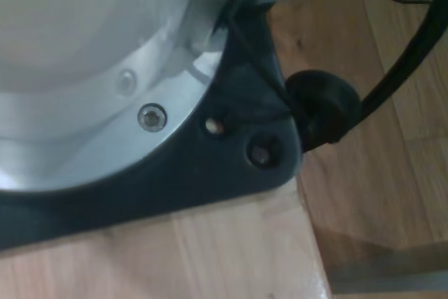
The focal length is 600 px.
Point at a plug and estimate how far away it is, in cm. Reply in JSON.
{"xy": [326, 101], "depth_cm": 19.2}
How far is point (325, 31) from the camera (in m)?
1.077
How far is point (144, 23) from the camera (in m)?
0.094
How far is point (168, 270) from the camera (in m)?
0.187
